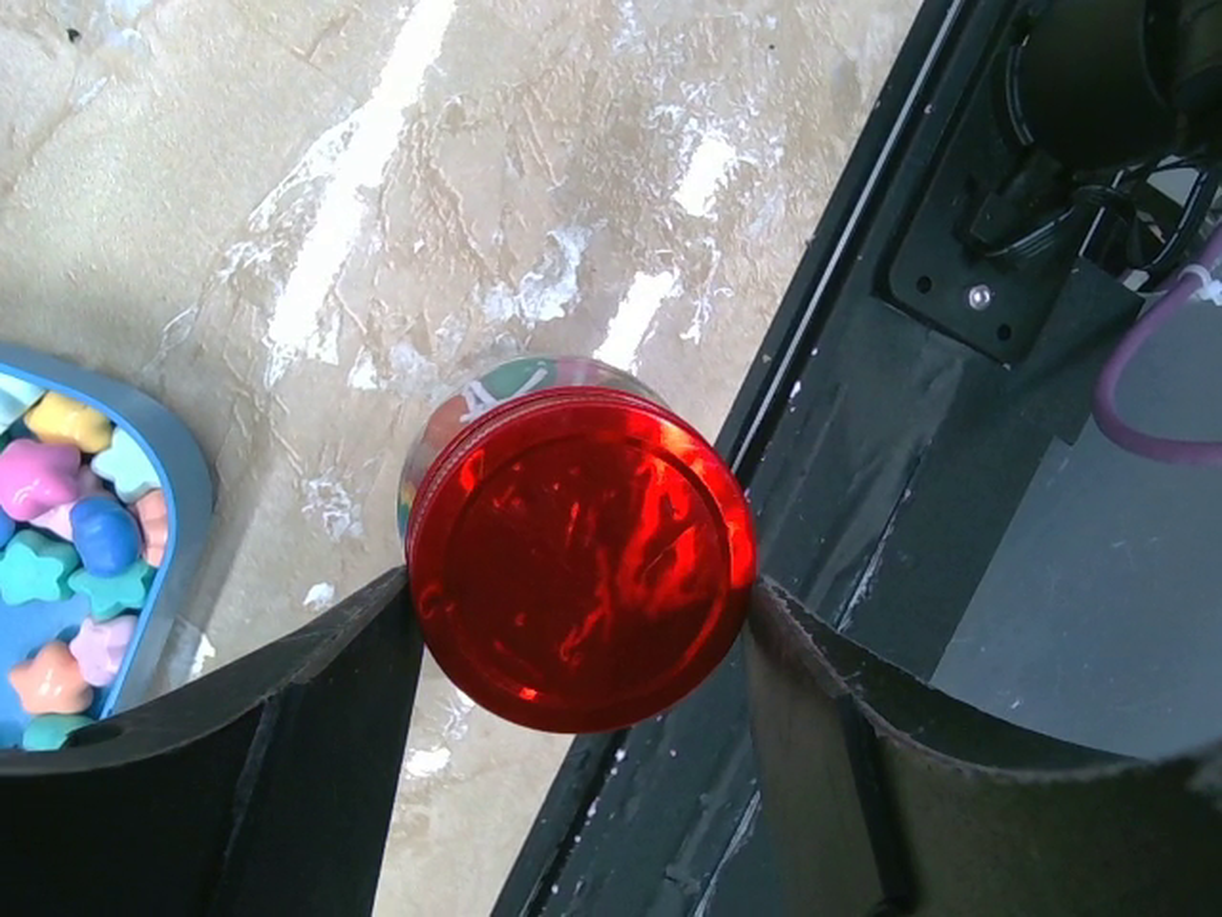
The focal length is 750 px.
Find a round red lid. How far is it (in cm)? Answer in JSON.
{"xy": [583, 543], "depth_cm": 13.1}
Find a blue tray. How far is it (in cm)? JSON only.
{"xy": [31, 625], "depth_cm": 23.2}
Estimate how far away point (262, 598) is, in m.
0.25
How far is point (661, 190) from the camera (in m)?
0.26
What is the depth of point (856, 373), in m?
0.28
